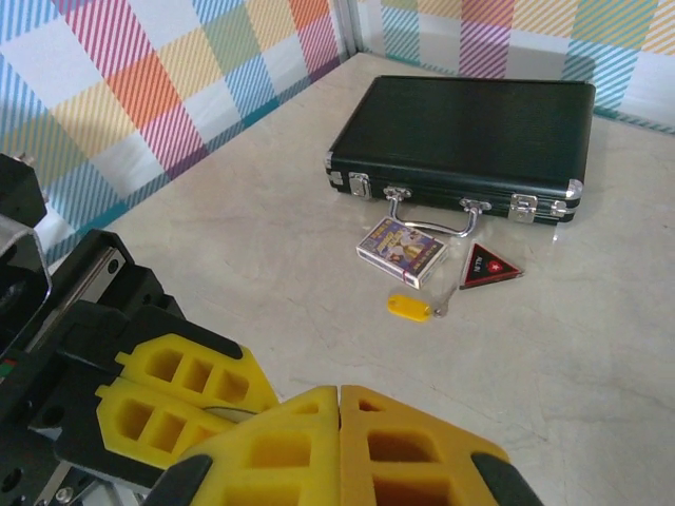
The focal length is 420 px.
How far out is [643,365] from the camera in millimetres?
358

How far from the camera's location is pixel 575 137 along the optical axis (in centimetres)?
45.6

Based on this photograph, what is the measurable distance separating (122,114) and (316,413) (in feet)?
2.270

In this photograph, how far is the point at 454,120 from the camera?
1.706 ft

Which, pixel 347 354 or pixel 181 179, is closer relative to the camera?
pixel 347 354

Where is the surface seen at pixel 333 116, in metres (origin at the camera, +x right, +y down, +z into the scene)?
(0.002, -0.234, 0.703)

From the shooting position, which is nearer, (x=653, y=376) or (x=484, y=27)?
(x=653, y=376)

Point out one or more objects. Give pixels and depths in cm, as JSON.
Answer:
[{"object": "picture card", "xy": [400, 252], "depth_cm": 46.7}, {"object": "yellow-headed key", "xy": [410, 306], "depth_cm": 43.9}]

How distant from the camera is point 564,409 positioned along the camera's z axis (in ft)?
1.147

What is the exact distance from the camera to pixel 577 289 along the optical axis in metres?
0.415

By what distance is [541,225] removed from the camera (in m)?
0.473

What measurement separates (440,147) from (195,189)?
38.4 centimetres

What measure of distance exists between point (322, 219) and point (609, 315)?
0.337m

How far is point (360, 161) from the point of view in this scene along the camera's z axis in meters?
0.509

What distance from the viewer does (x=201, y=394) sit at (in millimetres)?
135

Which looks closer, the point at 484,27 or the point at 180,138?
the point at 484,27

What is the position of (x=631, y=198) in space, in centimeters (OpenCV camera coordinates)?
(34.2, -6.4, 47.0)
